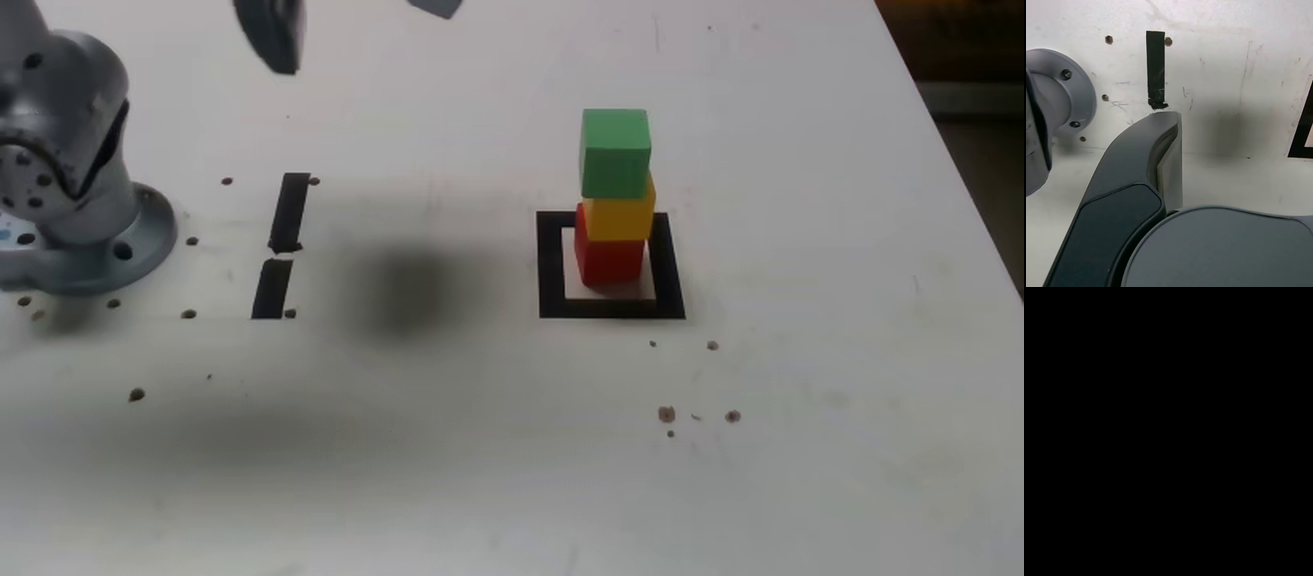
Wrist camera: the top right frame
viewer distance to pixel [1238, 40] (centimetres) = 24.4
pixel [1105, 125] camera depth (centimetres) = 30.2
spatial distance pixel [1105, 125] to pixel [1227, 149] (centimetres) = 16.3
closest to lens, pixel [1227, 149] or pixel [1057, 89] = pixel [1057, 89]
